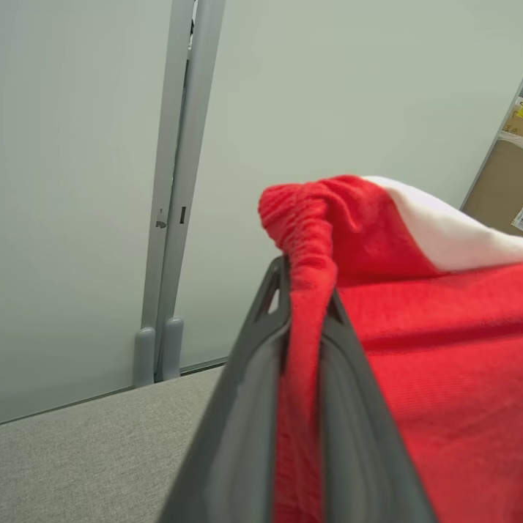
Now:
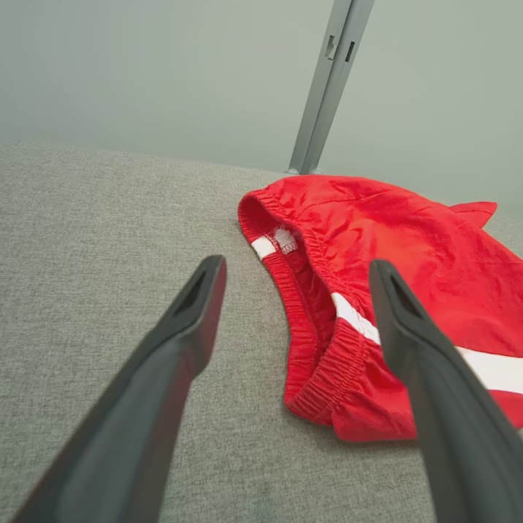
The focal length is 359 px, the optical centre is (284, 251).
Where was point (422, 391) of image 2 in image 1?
on the gripper
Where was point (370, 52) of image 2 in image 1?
[205, 206]
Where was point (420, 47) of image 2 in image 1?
[256, 193]
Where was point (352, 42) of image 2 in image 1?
[183, 207]
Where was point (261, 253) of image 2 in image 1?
out of view
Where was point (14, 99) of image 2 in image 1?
out of view
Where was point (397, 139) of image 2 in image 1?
[253, 266]
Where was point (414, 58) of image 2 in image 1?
[253, 202]
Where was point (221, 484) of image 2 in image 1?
out of view
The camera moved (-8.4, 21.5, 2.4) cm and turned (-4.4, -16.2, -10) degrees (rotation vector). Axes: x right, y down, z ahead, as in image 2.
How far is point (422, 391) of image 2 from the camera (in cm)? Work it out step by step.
Same point in image 1: it moves with the camera, so can't triangulate
Estimated depth ≈ 7.5 cm
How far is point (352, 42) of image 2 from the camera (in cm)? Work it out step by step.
Same point in image 1: (183, 207)
Lens distortion: small
Without the rotation = (183, 207) rotated by (4.4, 16.2, 10) degrees = (297, 173)
Disparity in y = 173 − 42 = 131 px
Pixels from centre = 173 − 251 = -78 px
Depth = (focal length × move down − pixels from centre × move ahead) ÷ disparity = (359 × 21.5 − (-78) × 2.4) ÷ 131 = (7718.5 − (-187.2)) ÷ 131 = 7905.7 ÷ 131 = 60.3 cm
